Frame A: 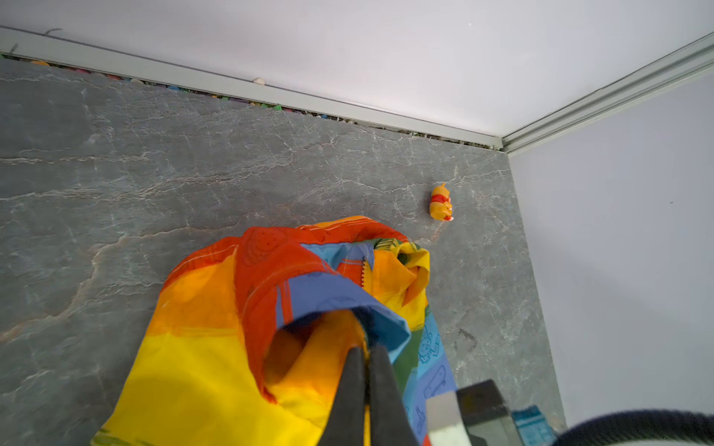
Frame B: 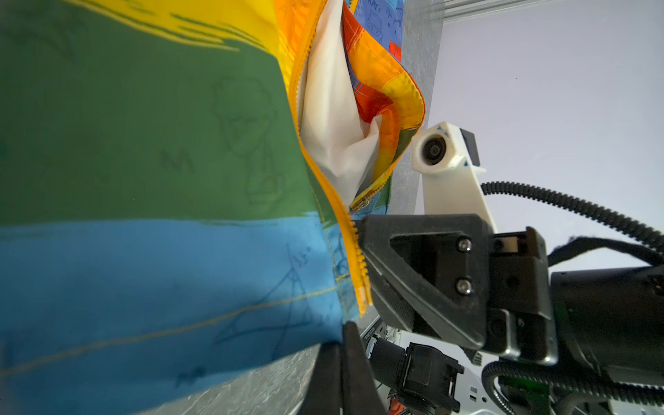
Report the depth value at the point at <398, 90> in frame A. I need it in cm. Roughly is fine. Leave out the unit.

34

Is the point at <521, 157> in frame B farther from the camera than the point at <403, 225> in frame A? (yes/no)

yes

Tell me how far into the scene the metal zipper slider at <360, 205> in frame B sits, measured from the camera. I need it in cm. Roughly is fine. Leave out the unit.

27

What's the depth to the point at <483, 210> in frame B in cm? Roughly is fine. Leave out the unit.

14

